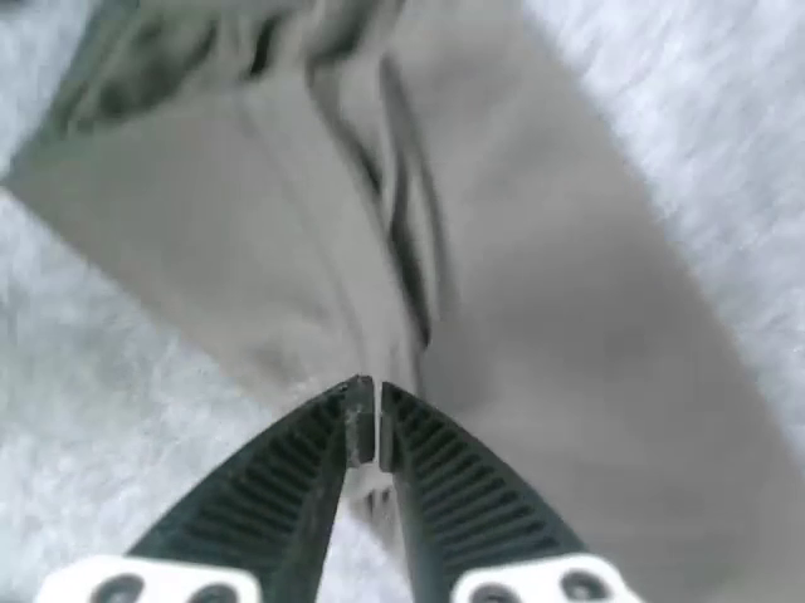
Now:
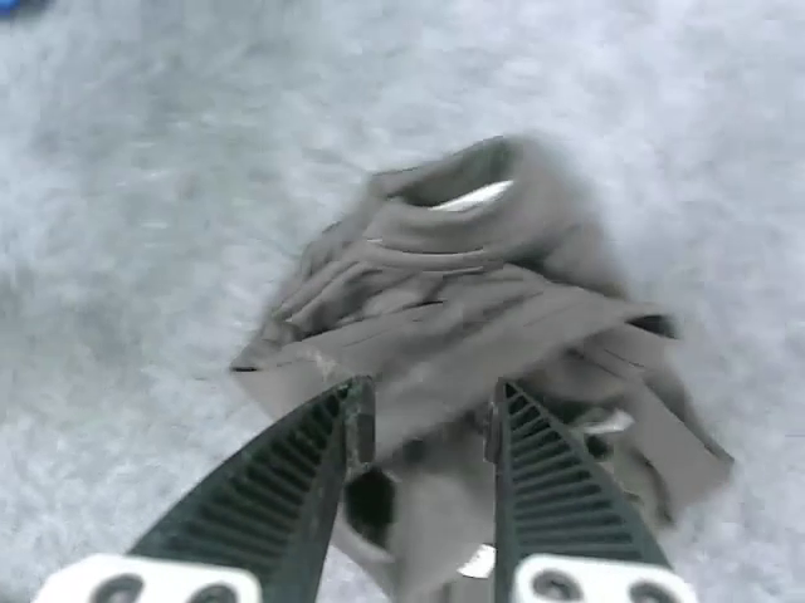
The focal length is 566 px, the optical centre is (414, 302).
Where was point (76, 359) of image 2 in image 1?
[76, 381]
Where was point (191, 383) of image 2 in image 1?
[201, 408]
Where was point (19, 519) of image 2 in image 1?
[24, 531]
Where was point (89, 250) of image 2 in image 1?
[87, 269]
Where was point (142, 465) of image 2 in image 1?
[150, 485]
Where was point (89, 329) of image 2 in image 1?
[90, 351]
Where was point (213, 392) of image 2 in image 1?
[224, 418]
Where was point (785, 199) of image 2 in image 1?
out of view
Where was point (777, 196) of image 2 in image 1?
out of view
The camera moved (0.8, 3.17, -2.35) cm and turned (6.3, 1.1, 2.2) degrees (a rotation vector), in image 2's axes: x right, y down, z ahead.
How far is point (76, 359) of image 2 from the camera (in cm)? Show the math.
In image 1: (76, 381)
Lens distortion: small
Without the rotation = (76, 381) rotated by (-6.3, -1.1, -2.2) degrees = (58, 461)
Parallax in y = 461 − 359 = 102 px
Pixels from centre = 461 − 302 = 159 px
Depth = (focal length × move down − pixels from centre × move ahead) ÷ parallax = (566 × 3.17 − 159 × (-2.35)) ÷ 102 = (1794.22 − (-373.65)) ÷ 102 = 2167.87 ÷ 102 = 21.3 cm
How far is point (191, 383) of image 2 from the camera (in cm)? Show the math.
In image 1: (201, 408)
Lens distortion: small
Without the rotation = (201, 408) rotated by (-6.3, -1.1, -2.2) degrees = (188, 484)
Parallax in y = 484 − 383 = 101 px
Pixels from centre = 484 − 302 = 182 px
Depth = (focal length × move down − pixels from centre × move ahead) ÷ parallax = (566 × 3.17 − 182 × (-2.35)) ÷ 101 = (1794.22 − (-427.7)) ÷ 101 = 2221.92 ÷ 101 = 22.0 cm
